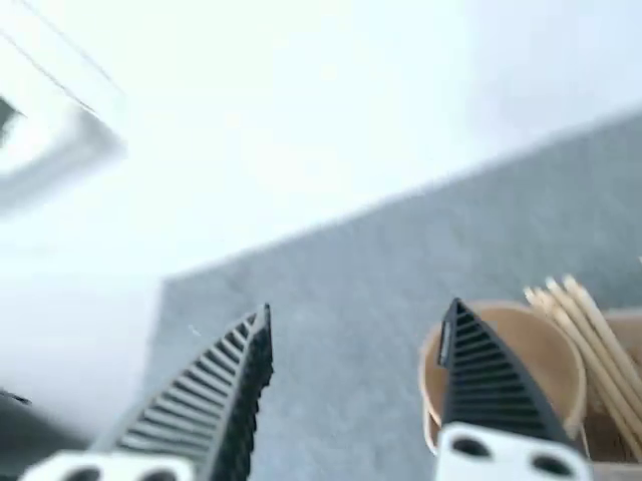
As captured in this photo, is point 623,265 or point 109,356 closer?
point 623,265

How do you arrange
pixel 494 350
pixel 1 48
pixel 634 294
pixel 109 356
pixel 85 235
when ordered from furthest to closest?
pixel 109 356, pixel 85 235, pixel 1 48, pixel 634 294, pixel 494 350

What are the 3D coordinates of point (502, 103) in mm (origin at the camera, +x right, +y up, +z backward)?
(204, 152, -508)

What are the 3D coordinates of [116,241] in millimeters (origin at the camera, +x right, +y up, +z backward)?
(-332, -2, -748)

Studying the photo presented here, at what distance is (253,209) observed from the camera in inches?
26.27

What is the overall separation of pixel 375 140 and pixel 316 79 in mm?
104

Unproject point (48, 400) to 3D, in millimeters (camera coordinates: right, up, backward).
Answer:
(-748, -445, -1258)

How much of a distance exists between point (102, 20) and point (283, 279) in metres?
0.370

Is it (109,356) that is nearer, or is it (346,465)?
(346,465)

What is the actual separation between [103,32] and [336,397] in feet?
1.548

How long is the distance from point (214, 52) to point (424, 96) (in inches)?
9.47

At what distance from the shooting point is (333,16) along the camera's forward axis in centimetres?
46.4

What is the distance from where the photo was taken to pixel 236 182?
2.085 ft

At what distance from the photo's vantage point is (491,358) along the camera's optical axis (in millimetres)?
101

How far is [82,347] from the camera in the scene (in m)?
1.019

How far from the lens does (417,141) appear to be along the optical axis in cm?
55.3

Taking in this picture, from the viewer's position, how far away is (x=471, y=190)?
575mm

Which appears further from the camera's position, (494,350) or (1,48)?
(1,48)

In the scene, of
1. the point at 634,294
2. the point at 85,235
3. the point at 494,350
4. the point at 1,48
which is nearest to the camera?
the point at 494,350

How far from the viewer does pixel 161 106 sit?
56.4 centimetres

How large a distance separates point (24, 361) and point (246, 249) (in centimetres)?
77.4

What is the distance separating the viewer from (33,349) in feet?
3.447

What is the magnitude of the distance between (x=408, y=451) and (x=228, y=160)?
1.350 feet
